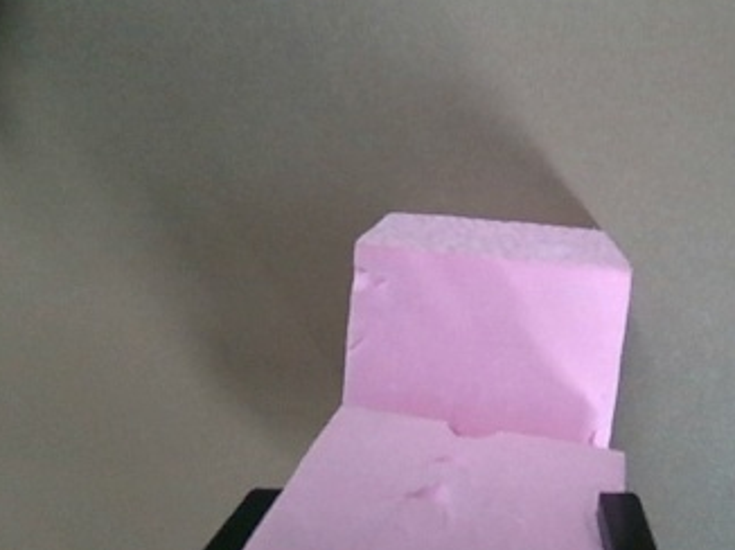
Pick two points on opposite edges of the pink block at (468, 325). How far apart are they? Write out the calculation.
True size ≈ 5.9 cm
Edge pixels: (349, 315), (623, 340)
Size in pixels = √((623 − 349)² + (340 − 315)²) = 275 px
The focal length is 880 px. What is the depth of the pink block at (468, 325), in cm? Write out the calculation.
Depth = focal length × true size / size in pixels = 880 × 5.9 / 275 = 18.9 cm
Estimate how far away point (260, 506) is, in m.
0.149
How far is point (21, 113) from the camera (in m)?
0.243
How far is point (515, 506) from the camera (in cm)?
15.6
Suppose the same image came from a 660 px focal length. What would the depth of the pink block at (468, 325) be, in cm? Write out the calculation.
Depth = focal length × true size / size in pixels = 660 × 5.9 / 275 = 14.2 cm
